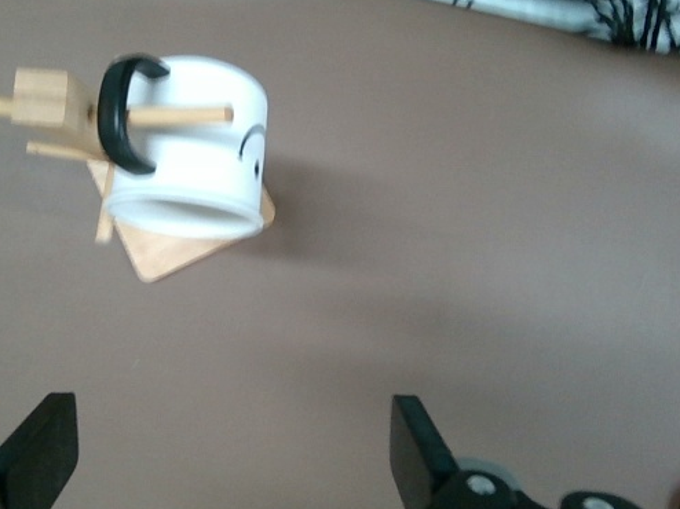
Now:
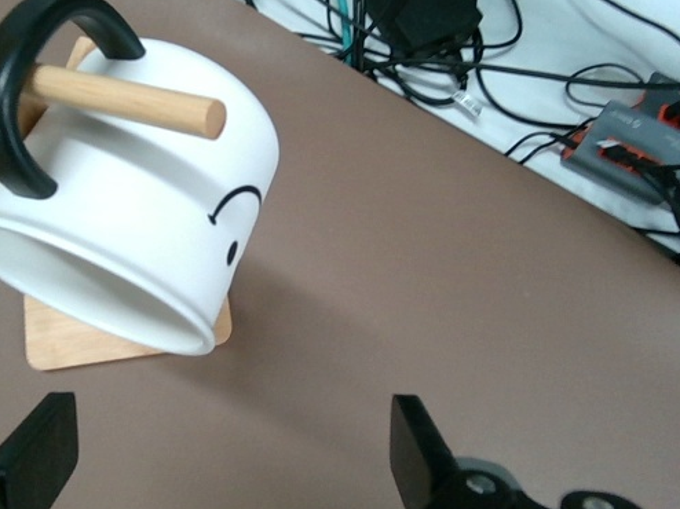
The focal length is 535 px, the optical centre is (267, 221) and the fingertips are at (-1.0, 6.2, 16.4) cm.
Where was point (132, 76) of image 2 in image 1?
[168, 87]
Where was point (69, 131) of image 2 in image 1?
[149, 132]
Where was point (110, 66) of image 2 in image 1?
[152, 83]
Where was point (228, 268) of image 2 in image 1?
[257, 177]
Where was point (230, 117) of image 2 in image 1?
[235, 105]
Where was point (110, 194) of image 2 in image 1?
[183, 160]
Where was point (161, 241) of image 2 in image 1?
[218, 176]
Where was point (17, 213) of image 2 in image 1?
[137, 186]
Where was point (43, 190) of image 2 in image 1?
[150, 169]
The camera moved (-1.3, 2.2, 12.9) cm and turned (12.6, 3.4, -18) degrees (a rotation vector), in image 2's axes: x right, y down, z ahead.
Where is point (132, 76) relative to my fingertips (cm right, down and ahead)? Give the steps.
Same point in image 1: (168, 87)
Lens distortion: small
With the camera's turn undone = (168, 87) rotated by (-12.6, -3.4, 18) degrees = (167, 177)
Parallax in y = 177 − 76 = 101 px
Pixels from centre = 177 − 221 = -44 px
Depth = (focal length × move down − pixels from centre × move ahead) ÷ parallax = (535 × 2.2 − (-44) × 12.9) ÷ 101 = (1177 − (-567.6)) ÷ 101 = 1744.6 ÷ 101 = 17.3 cm
Right of the camera = (x − centre x) × depth ÷ focal length = (132 − 267) × 17.3 ÷ 535 = -4.4 cm
Down from the camera = (y − centre y) × depth ÷ focal length = (76 − 221) × 17.3 ÷ 535 = -4.7 cm
From the fingertips = (right, down, depth) − fingertips = (-4.4, -4.7, 17.3) − (-1.0, 6.2, 16.4) = (-3.4, -10.9, 0.9) cm
Between the fingers? no
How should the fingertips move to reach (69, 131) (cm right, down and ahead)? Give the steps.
Same point in image 1: (149, 132)
Lens distortion: small
With the camera's turn undone = (149, 132) rotated by (-12.6, -3.4, 18) degrees = (133, 211)
Parallax in y = 211 − 131 = 80 px
Pixels from centre = 211 − 221 = -10 px
Depth = (focal length × move down − pixels from centre × move ahead) ÷ parallax = (535 × 2.2 − (-10) × 12.9) ÷ 80 = (1177 − (-129)) ÷ 80 = 1306 ÷ 80 = 16.3 cm
Right of the camera = (x − centre x) × depth ÷ focal length = (69 − 267) × 16.3 ÷ 535 = -6.0 cm
Down from the camera = (y − centre y) × depth ÷ focal length = (131 − 221) × 16.3 ÷ 535 = -2.7 cm
From the fingertips = (right, down, depth) − fingertips = (-6.0, -2.7, 16.3) − (-1.0, 6.2, 16.4) = (-5.0, -8.9, -0.1) cm
Between the fingers? no
